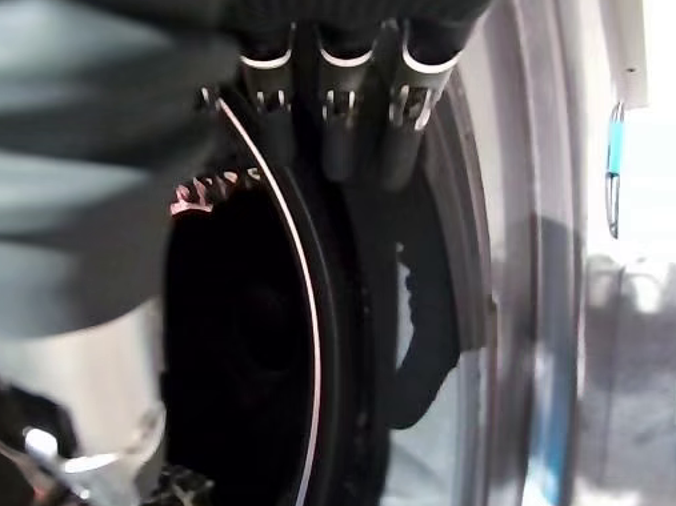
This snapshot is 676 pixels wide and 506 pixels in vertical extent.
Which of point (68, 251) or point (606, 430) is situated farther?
point (606, 430)

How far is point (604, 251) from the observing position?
0.220 metres

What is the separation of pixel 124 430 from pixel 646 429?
0.233m

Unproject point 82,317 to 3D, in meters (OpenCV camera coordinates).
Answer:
(-0.047, 0.012, 0.073)

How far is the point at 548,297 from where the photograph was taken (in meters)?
0.184

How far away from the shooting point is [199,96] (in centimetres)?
6.6

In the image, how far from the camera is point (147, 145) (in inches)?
2.37

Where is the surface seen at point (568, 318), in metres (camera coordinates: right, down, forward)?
(0.094, 0.027, 0.186)

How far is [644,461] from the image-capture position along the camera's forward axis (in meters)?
0.213

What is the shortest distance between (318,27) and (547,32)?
0.100 meters

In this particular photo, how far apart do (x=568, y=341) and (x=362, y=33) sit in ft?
0.497

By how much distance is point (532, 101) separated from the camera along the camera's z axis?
170 millimetres

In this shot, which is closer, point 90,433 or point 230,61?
point 230,61

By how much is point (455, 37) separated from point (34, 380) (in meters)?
0.116

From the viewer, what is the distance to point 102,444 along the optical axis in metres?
0.092

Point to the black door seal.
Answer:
(418, 320)

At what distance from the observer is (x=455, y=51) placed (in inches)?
4.03

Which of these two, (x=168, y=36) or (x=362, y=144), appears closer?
(x=168, y=36)
